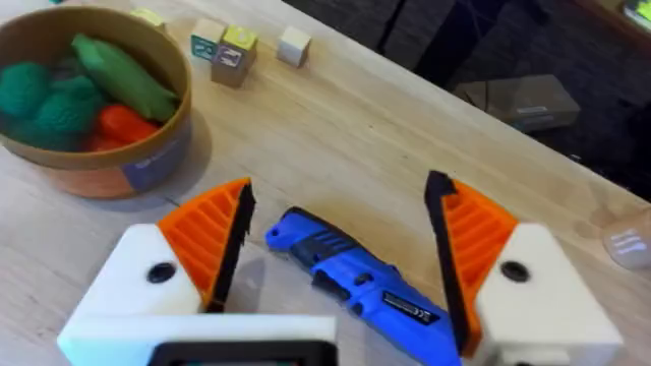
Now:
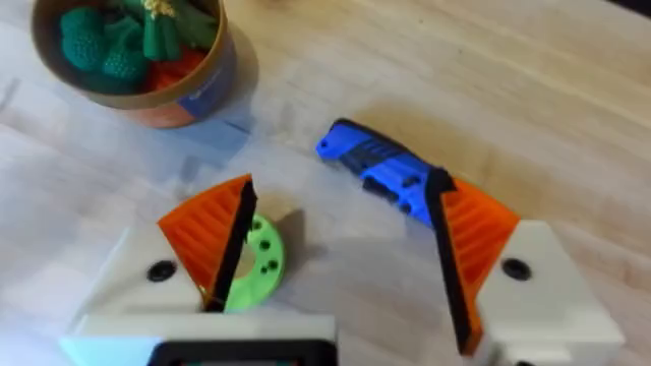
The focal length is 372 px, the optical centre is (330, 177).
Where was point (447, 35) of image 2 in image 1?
[394, 141]
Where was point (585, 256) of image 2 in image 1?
out of view
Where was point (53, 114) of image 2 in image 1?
out of view
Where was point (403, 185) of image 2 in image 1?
[355, 283]
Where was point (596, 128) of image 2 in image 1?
hidden
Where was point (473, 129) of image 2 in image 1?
[420, 229]
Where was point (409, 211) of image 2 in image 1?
[360, 313]
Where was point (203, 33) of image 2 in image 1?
[162, 106]
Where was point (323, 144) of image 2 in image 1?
[274, 232]
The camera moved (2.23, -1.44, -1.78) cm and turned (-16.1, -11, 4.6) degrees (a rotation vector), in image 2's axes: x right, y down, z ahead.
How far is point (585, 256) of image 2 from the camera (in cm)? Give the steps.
In image 1: out of view, so can't triangulate
Estimated depth ≈ 37.3 cm
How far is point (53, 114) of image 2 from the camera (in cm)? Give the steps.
In image 1: out of view, so can't triangulate
Estimated depth ≈ 38.4 cm
